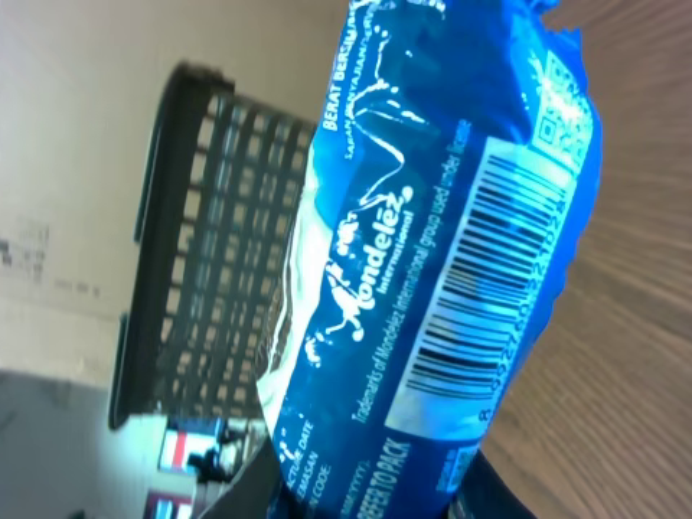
Identify whichever of the spot at pixel (51, 317) and the spot at pixel (195, 276) lies farther from the camera. Answer: spot at pixel (51, 317)
please estimate depth for the spot at pixel (294, 146)
In centimetres, please. Digits only. Answer: 47.9
Camera-to-spot at pixel (169, 371) range? In centimetres, please. Digits only. Answer: 52.9
the depth at the spot at pixel (56, 261)? In centimetres, please. Digits only. Answer: 86.1
I'd like the distance from the camera to the spot at pixel (404, 402). In centimetres, please. Digits only. Answer: 6.1
If you stretched a string from the spot at pixel (169, 371) straight to the spot at pixel (195, 276), how long would it be? In centimetres, please. Digits only. Answer: 11.8
Depth estimate for the spot at pixel (237, 319), please. In centimetres, please. Digits only. Answer: 52.2
